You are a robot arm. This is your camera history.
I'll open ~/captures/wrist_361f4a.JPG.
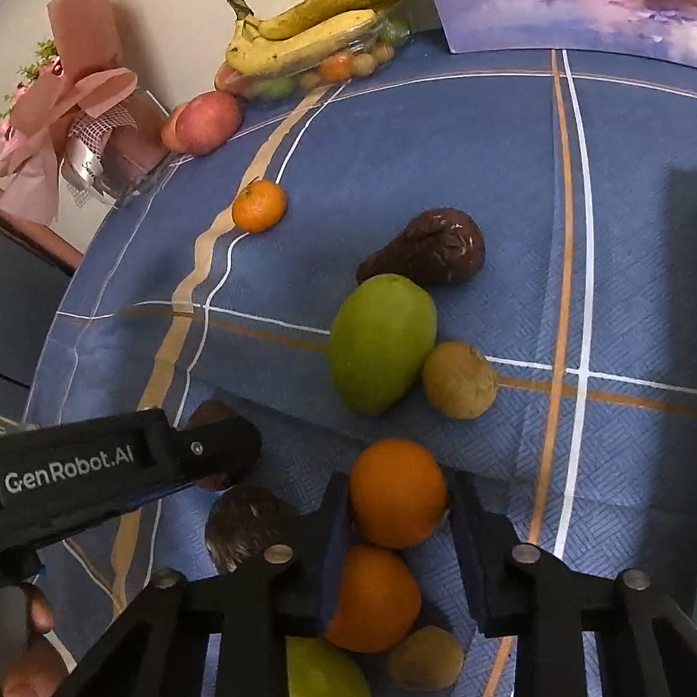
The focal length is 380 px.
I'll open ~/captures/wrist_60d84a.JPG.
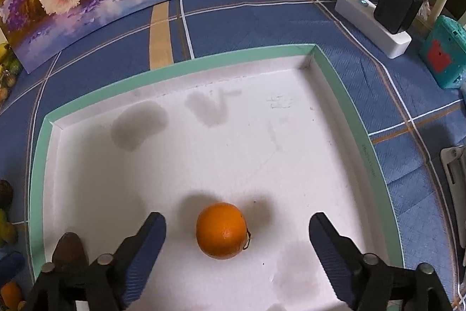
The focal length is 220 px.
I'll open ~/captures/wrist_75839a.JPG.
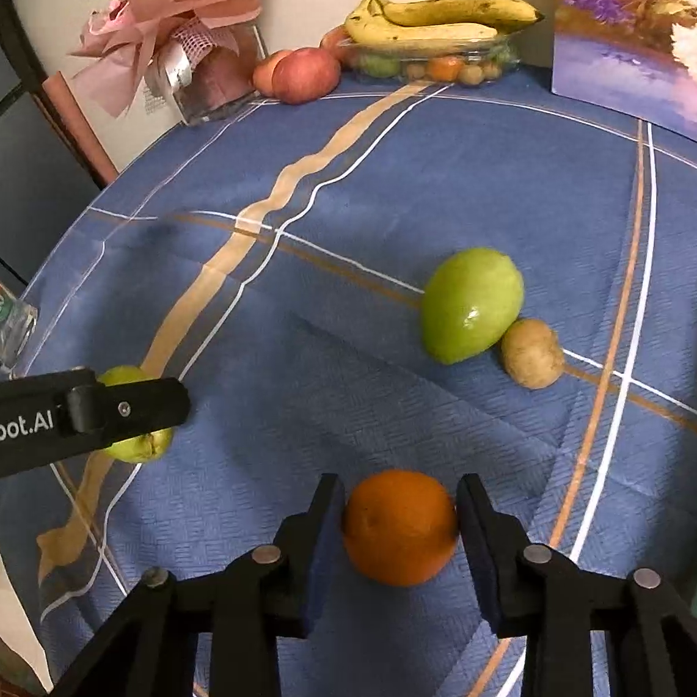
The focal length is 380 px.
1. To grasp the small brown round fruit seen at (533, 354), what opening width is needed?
Around 2.6 centimeters.
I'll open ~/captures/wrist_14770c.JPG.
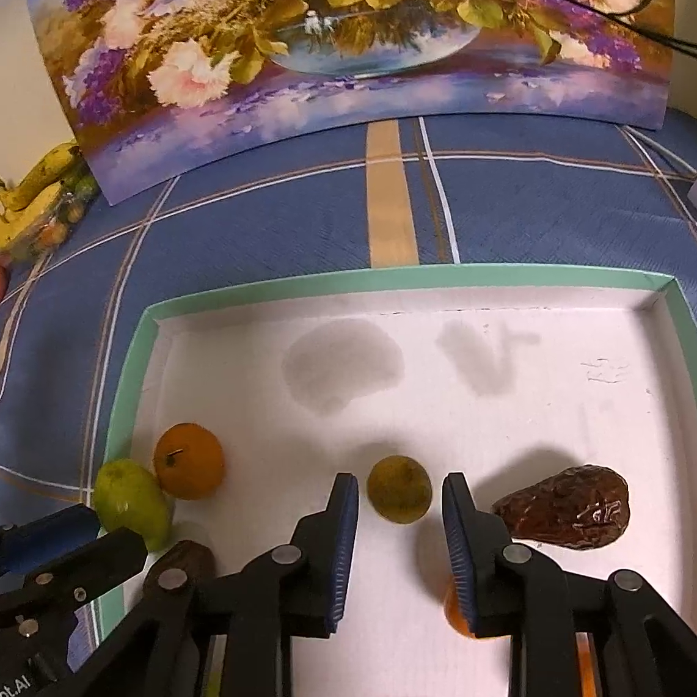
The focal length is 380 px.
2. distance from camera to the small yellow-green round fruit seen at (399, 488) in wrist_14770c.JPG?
Around 13.4 centimeters.
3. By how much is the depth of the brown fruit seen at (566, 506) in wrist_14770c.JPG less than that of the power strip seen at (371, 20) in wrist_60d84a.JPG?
7.3 centimeters.
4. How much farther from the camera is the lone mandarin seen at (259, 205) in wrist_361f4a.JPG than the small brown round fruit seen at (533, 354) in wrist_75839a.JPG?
6.3 centimeters.
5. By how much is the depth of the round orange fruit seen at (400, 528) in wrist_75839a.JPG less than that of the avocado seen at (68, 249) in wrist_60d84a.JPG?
2.1 centimeters.
